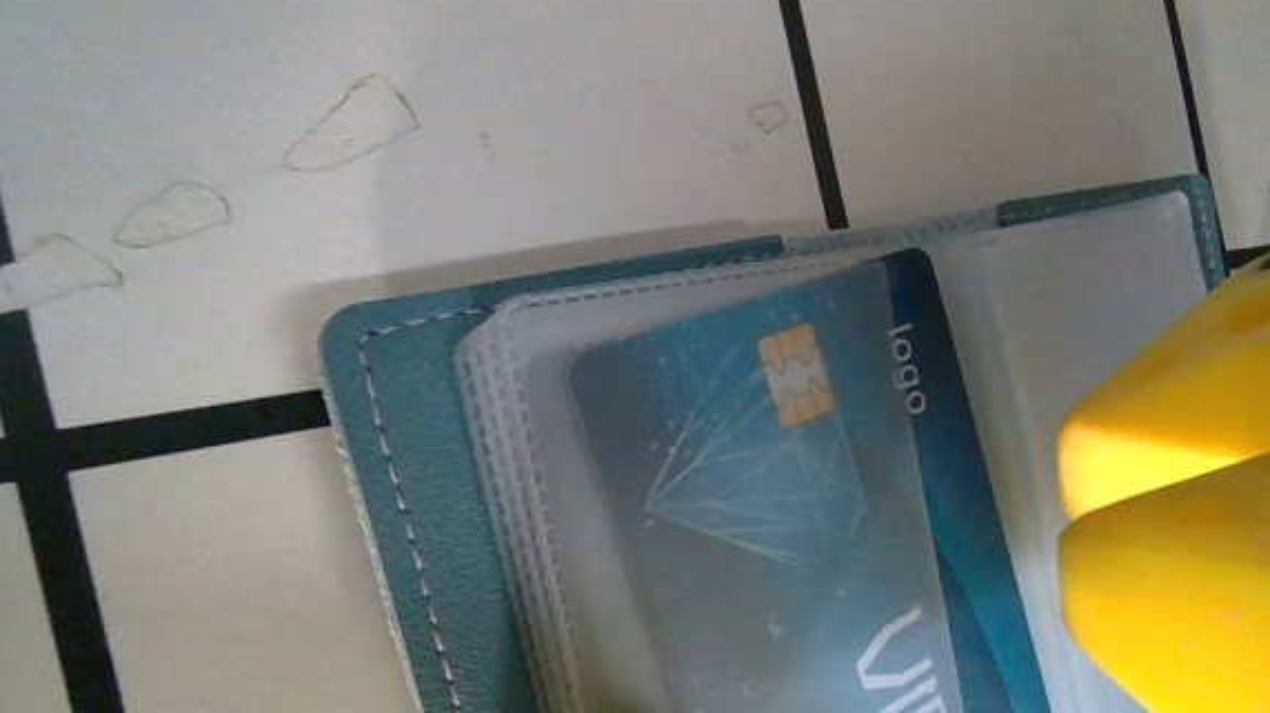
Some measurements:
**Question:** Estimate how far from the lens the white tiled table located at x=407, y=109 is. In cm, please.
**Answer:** 9.7 cm from the camera.

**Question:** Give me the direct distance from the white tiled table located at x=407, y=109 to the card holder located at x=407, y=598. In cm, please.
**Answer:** My estimate is 5.4 cm.

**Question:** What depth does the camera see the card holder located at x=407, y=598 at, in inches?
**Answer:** 3.5 in from the camera.

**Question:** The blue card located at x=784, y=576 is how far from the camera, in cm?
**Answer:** That's 10.3 cm.

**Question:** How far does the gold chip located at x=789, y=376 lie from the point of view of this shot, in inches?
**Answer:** About 4.1 in.

